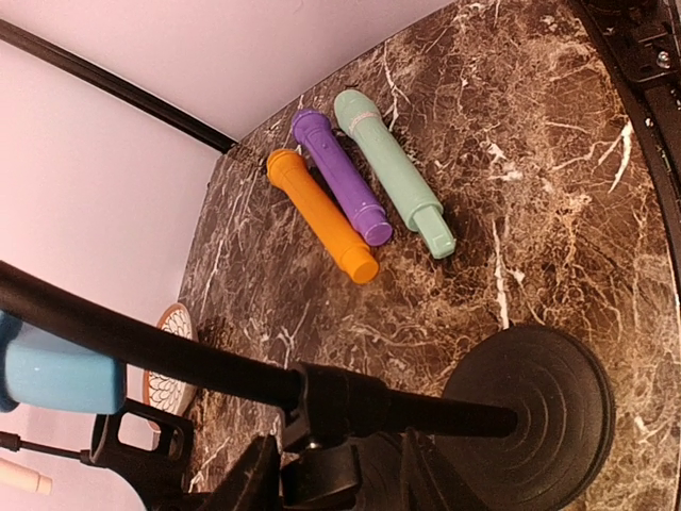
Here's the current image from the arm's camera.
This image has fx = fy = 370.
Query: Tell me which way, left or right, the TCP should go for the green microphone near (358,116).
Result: right
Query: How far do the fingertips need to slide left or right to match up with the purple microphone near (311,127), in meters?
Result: 0.028 left
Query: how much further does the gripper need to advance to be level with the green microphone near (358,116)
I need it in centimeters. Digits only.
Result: 30.7
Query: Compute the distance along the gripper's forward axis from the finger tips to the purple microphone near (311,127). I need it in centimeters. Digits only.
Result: 37.0
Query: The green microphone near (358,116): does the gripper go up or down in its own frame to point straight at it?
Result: up
